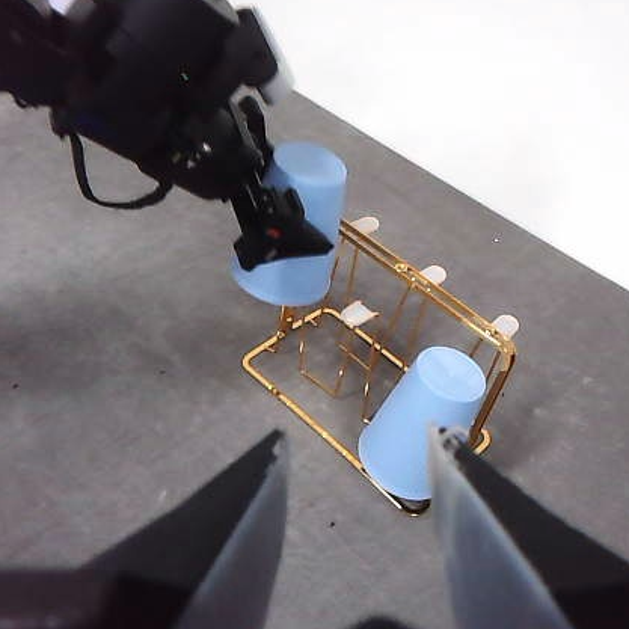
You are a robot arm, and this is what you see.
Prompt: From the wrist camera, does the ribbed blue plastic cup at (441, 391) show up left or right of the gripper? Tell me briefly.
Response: Confirmed: right.

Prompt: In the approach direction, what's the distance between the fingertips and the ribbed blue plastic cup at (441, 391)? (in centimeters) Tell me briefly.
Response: Approx. 32.3 cm.

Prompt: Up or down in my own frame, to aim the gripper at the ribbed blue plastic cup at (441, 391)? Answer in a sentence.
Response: Go down.

